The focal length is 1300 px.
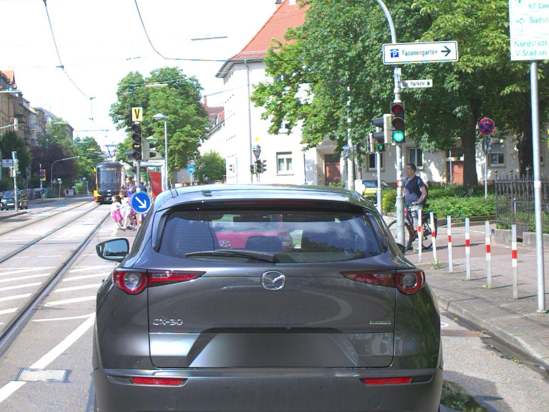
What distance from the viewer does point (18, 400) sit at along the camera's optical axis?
30.0 feet

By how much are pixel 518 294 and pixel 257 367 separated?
1092 centimetres

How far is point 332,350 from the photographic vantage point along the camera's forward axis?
6.20m

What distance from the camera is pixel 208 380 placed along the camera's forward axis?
6.10 m

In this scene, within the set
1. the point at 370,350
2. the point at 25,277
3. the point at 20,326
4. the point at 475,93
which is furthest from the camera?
the point at 475,93

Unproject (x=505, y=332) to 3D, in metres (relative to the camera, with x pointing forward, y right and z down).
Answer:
(13.54, 2.39, 1.30)

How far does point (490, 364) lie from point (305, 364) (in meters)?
5.57

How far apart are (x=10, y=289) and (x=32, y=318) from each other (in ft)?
12.7

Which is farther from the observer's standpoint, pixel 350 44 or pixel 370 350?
pixel 350 44

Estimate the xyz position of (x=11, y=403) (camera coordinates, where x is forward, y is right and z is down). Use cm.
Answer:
(908, -184, 138)

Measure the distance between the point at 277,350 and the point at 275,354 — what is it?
32 mm

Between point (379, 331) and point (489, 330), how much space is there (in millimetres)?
8377

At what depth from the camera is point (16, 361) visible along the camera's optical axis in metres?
11.2

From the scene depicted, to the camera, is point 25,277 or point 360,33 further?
point 360,33

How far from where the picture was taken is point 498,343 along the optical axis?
14.0 metres

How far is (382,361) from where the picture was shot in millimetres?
6192

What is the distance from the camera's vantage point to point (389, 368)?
241 inches

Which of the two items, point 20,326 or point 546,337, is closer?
point 546,337

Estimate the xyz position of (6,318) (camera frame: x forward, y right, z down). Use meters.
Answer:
(14.72, -3.06, 1.28)

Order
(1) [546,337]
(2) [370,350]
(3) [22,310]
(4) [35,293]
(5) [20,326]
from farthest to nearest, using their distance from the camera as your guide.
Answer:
(4) [35,293], (3) [22,310], (5) [20,326], (1) [546,337], (2) [370,350]

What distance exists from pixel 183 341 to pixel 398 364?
40.2 inches

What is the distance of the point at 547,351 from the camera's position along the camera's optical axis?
1205cm

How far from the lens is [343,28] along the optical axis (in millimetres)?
46008
